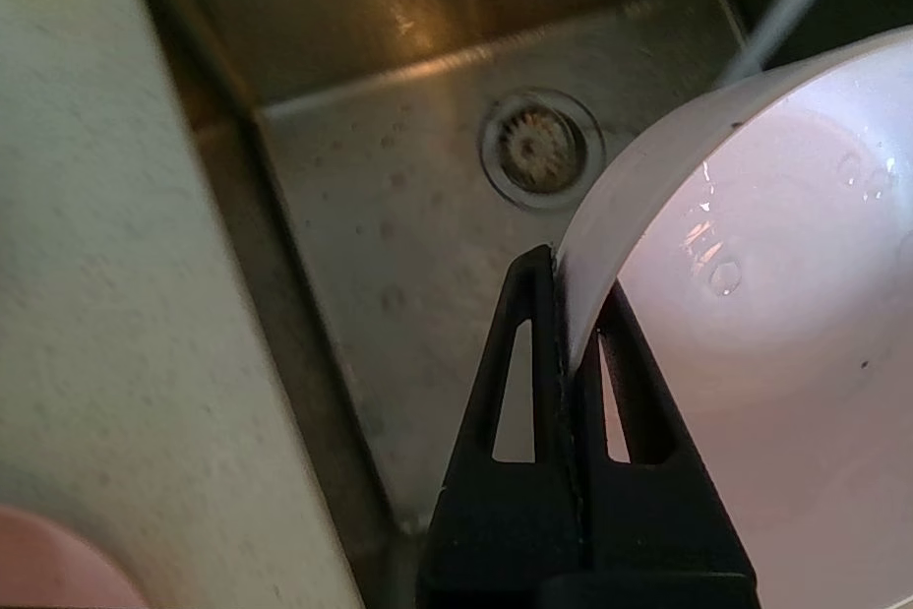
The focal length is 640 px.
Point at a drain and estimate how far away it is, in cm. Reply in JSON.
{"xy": [540, 131], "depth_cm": 58.1}
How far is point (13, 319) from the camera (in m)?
0.29
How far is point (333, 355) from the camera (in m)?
0.53
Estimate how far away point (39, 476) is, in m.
0.29
